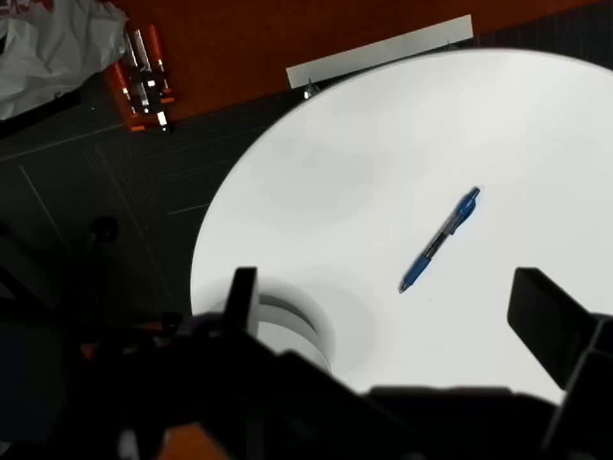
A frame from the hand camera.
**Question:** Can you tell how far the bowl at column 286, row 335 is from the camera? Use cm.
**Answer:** About 48.8 centimetres

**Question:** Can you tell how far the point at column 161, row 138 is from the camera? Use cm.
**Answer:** About 127.0 centimetres

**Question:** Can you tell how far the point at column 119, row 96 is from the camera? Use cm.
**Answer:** About 121.4 centimetres

